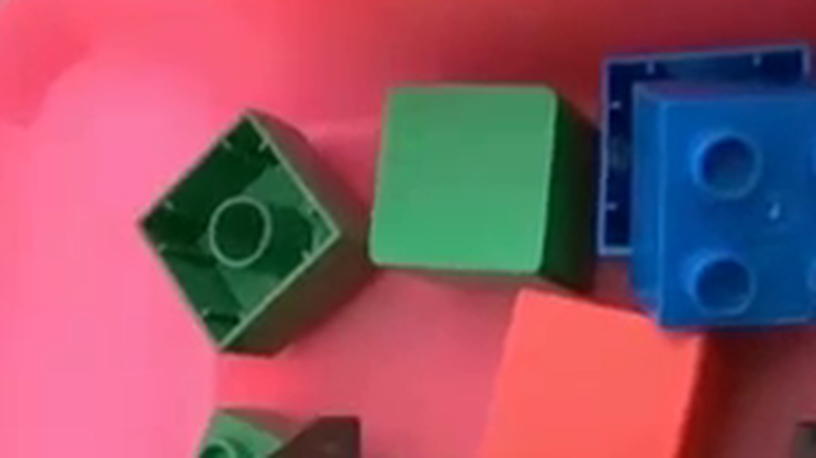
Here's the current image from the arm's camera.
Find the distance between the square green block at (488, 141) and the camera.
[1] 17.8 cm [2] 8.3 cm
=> 1
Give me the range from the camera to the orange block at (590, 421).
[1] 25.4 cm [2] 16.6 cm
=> 2
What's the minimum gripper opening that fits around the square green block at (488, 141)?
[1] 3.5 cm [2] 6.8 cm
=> 1
